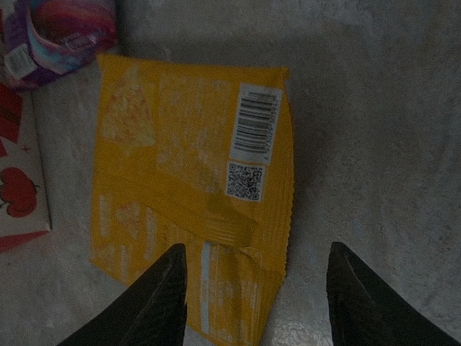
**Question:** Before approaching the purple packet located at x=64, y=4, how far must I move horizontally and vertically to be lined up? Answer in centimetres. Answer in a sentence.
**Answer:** For a straight-on approach to the purple packet located at x=64, y=4, shift the end effector 12.0 centimetres left and 5.4 centimetres up.

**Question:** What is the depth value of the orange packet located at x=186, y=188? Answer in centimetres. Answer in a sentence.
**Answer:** The orange packet located at x=186, y=188 lies at roughly 15.1 centimetres from the camera.

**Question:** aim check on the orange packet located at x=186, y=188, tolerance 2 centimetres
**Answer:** nope

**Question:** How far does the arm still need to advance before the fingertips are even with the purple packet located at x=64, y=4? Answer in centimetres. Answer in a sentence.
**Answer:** Measured along the approach axis, the fingertips are short of the purple packet located at x=64, y=4 by 15.3 centimetres.

